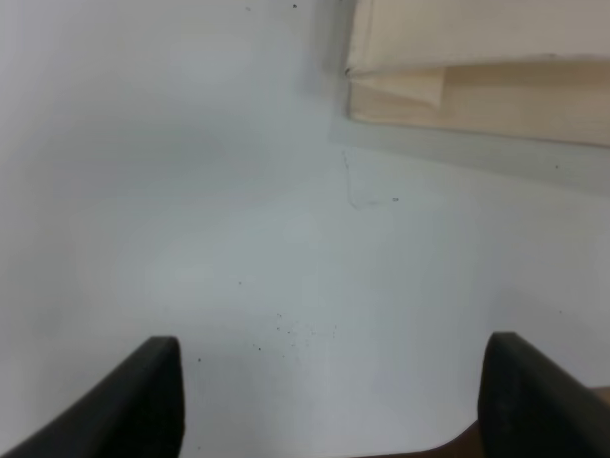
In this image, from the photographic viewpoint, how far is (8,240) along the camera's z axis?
1.220 ft

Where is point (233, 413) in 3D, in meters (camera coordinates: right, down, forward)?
(-0.039, 0.100, 0.331)

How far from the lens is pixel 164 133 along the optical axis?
15.69 inches

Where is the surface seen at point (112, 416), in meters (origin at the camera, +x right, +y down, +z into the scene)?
(-0.030, 0.029, 0.096)

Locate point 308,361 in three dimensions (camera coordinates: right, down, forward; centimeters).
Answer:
(0.2, 7.4, 34.1)

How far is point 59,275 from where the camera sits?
1.190ft

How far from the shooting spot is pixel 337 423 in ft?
1.076

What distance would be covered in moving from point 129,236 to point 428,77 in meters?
0.202

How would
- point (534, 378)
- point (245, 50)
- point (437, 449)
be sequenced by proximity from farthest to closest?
point (245, 50) > point (437, 449) > point (534, 378)

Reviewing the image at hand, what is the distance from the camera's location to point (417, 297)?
1.161 ft

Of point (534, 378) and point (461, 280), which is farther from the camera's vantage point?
point (461, 280)

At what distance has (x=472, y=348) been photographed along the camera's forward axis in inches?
13.49

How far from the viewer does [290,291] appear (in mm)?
356

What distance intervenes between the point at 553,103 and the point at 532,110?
0.041 feet

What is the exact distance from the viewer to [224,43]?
42.4 cm

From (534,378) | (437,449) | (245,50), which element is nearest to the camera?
(534,378)

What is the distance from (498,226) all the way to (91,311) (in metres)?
0.246

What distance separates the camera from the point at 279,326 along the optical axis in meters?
0.348

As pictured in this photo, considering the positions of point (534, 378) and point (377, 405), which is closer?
point (534, 378)

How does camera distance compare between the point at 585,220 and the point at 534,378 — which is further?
the point at 585,220

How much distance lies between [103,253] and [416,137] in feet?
0.682

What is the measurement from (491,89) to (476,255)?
10.2 centimetres

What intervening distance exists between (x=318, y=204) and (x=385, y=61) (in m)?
0.094
